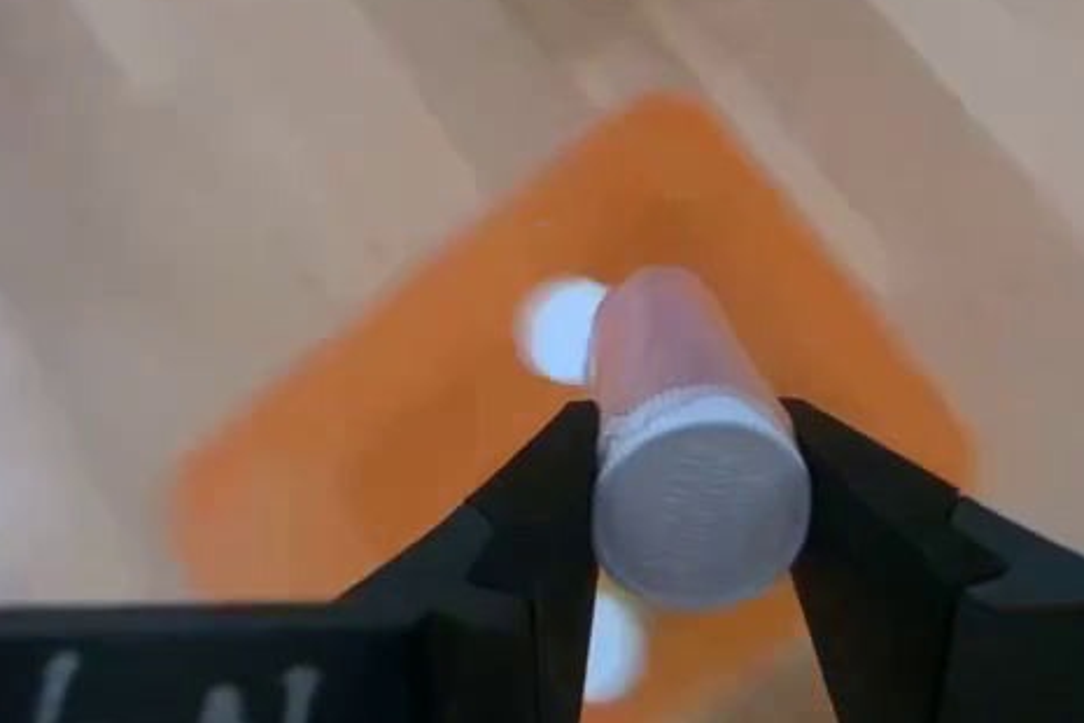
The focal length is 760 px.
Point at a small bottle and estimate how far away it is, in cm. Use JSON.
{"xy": [686, 439], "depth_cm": 8.5}
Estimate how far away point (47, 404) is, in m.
0.301
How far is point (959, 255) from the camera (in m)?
0.238
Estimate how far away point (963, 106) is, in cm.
24.3
